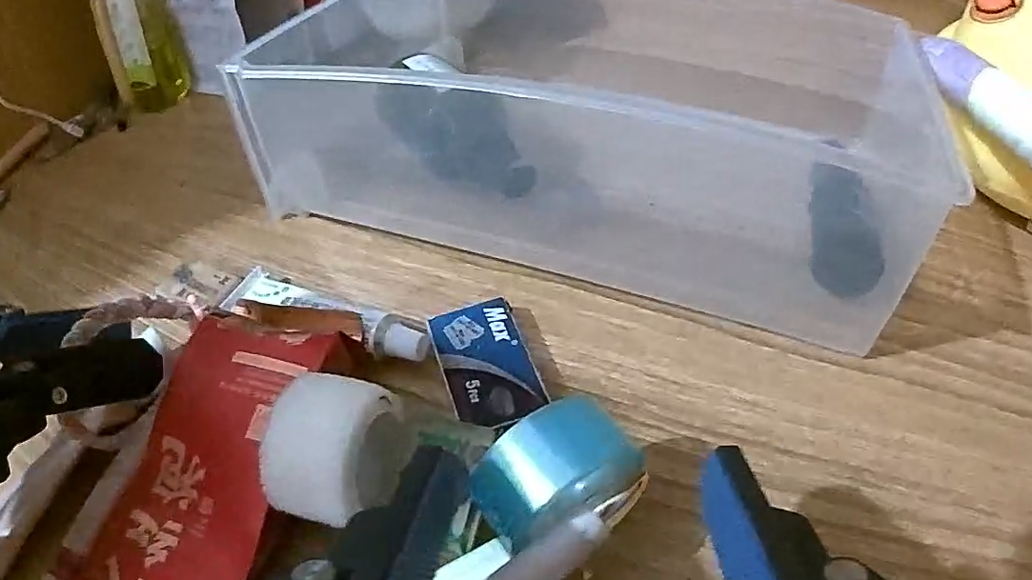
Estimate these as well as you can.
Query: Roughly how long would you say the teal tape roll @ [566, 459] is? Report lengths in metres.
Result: roughly 0.037 m
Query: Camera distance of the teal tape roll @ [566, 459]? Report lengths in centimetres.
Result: roughly 12.4 cm
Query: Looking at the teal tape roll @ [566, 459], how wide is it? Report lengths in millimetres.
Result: roughly 24 mm
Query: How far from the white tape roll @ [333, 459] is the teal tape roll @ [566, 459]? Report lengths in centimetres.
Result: roughly 5.3 cm
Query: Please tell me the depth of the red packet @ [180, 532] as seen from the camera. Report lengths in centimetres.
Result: roughly 12.5 cm
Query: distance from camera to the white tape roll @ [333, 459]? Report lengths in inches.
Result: roughly 4.9 in
